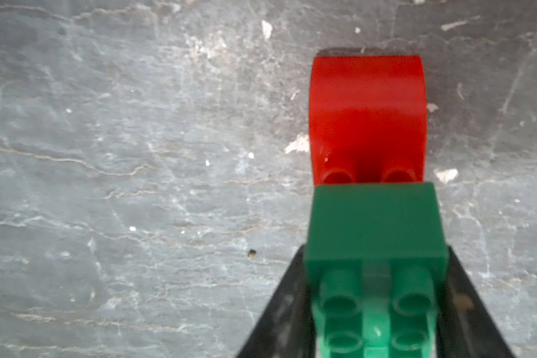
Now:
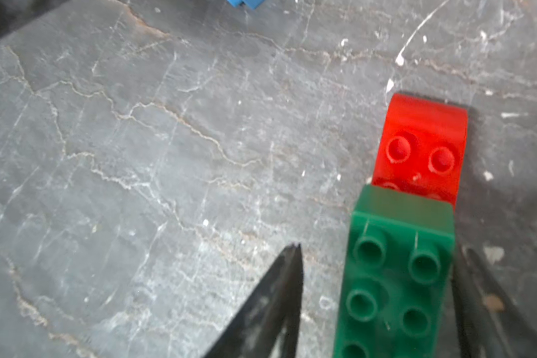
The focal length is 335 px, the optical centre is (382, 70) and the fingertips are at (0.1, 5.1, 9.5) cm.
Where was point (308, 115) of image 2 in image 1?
[172, 100]
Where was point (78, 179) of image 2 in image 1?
out of view
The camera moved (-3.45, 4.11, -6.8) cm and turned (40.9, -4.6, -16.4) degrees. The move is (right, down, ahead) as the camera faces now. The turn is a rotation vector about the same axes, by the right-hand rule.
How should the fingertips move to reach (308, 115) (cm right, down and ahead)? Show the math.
Same point in image 1: (172, 100)
Lens distortion: small
With the camera's turn undone = (172, 100) rotated by (-40.9, 4.6, 16.4) degrees = (111, 310)
Shift in x = 111 - 308 = -197 px
Pixels from centre = 111 - 382 = -271 px
Depth = (focal length * move right - pixels from centre * move ahead) / shift = (335 * (-3.45) - (-271) * (-6.8)) / (-197) = (-1155.75 - 1842.8) / (-197) = -2998.55 / (-197) = 15.2 cm
Right of the camera ~ -3.3 cm
Down from the camera ~ 1.9 cm
Offset = (right, down, depth) - fingertips = (-3.3, 1.9, 15.2) - (0.1, 5.1, 9.5) = (-3.4, -3.2, 5.7) cm
Between the fingers? no
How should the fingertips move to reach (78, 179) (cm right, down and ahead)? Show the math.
Same point in image 1: out of view, so can't triangulate
Depth ~ 15.6 cm
Right of the camera ~ -14.2 cm
Down from the camera ~ 4.7 cm
Offset = (right, down, depth) - fingertips = (-14.2, 4.7, 15.6) - (0.1, 5.1, 9.5) = (-14.3, -0.4, 6.1) cm
Between the fingers? no
